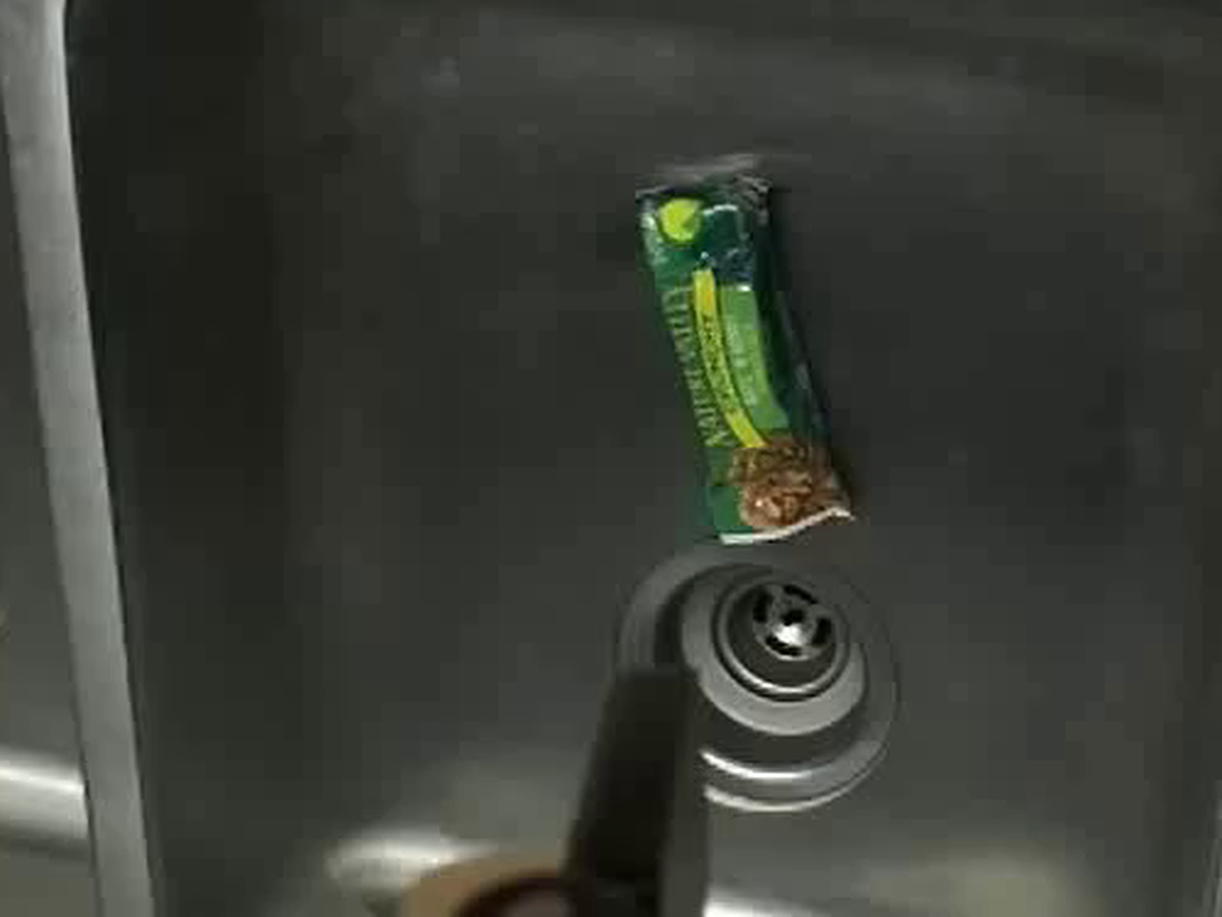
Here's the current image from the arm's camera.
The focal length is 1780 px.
Query: How long is the green-wrapped chocolate bar? Answer in centimetres. Number only.
Result: 12.9
Query: How wide does the green-wrapped chocolate bar measure? Answer in centimetres. Number only.
Result: 4.0
